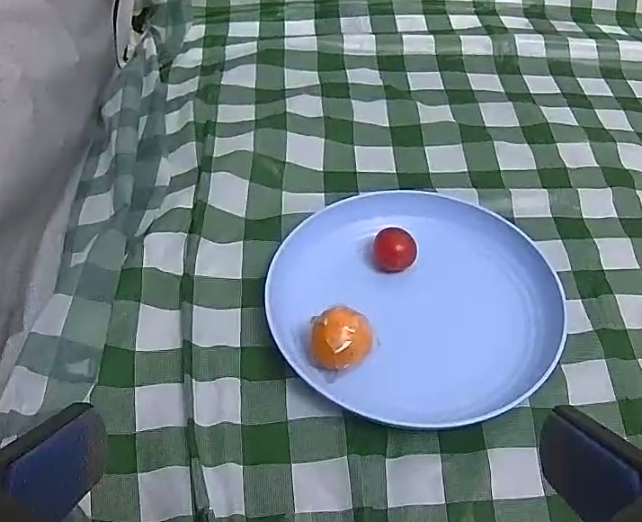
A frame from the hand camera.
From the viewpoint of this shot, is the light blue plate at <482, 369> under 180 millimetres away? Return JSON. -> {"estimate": false}
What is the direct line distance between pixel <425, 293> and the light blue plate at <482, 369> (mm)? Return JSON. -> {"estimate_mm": 70}
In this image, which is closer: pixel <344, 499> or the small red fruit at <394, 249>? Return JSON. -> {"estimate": "pixel <344, 499>"}
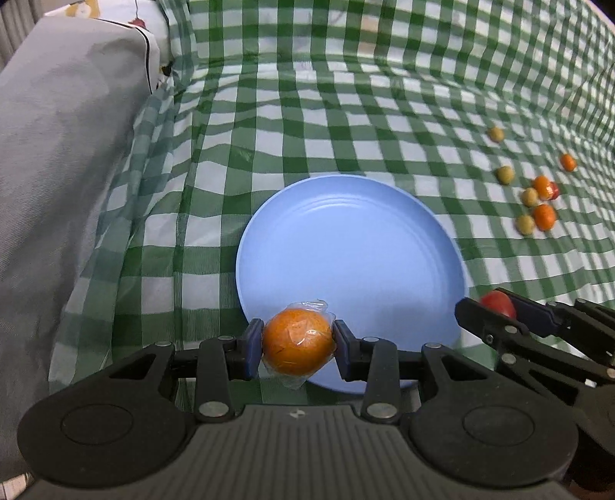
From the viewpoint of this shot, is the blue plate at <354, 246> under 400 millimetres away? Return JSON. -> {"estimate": true}
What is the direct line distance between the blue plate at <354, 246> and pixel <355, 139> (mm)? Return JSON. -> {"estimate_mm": 160}
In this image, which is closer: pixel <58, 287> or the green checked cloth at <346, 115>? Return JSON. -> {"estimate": "pixel <58, 287>"}
